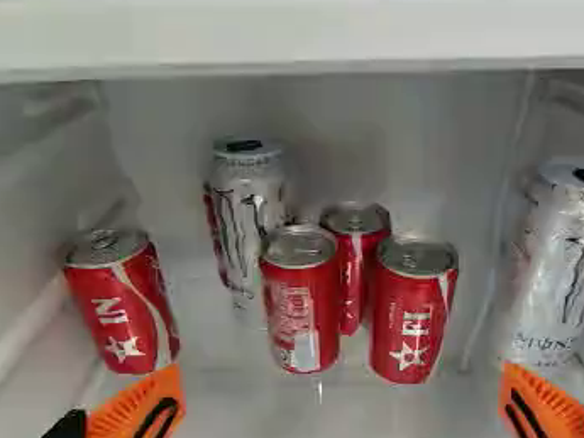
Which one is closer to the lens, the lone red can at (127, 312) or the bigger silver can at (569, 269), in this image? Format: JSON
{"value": "bigger silver can"}
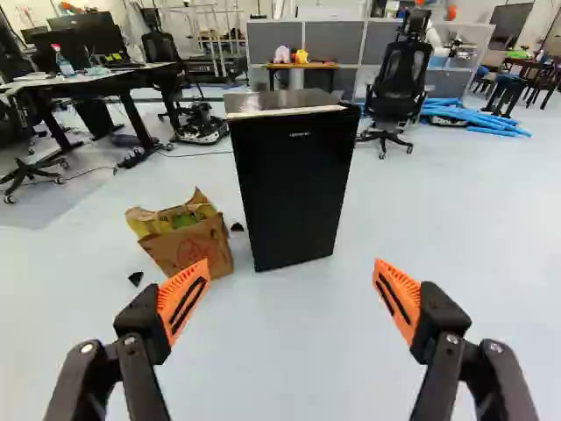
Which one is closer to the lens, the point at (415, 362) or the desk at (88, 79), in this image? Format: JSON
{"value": "point at (415, 362)"}
